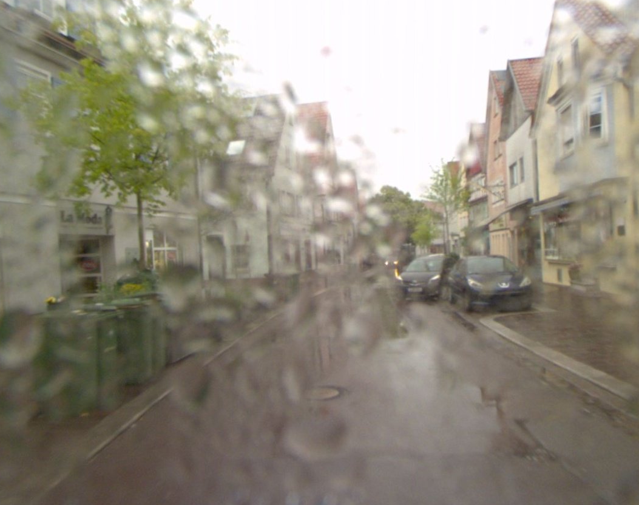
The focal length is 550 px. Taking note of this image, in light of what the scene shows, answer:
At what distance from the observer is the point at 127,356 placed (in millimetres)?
6790

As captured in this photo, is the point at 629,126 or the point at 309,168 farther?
the point at 309,168

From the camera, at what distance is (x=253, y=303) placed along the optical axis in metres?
14.9

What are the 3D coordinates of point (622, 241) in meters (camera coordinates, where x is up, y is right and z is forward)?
(0.29, 8.40, 15.45)

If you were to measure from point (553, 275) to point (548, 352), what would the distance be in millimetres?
15046

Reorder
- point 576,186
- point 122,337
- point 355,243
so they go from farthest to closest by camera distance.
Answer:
1. point 355,243
2. point 576,186
3. point 122,337

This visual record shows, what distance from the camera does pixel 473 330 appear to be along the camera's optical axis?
39.7ft

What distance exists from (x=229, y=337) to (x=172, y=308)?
3.97 m

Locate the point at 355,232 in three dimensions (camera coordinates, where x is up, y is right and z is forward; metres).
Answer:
(2.14, 3.81, 59.66)

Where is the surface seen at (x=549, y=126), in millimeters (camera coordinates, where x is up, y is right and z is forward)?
(4989, 9174, 22319)

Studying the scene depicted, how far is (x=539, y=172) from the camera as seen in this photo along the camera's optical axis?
24.1 meters

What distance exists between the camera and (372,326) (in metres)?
13.2

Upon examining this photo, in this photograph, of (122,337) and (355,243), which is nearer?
(122,337)

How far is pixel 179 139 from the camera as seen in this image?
8.37m

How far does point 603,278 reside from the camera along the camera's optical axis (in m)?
17.0

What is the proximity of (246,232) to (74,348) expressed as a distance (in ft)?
82.6

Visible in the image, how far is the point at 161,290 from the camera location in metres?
8.73

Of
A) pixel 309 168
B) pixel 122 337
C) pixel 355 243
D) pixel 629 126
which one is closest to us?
pixel 122 337

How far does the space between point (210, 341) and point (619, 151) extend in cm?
1226

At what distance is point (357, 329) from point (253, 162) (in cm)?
1962

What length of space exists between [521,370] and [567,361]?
2.44 feet

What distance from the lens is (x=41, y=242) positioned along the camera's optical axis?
11.4 meters

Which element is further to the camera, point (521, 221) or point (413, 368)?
point (521, 221)
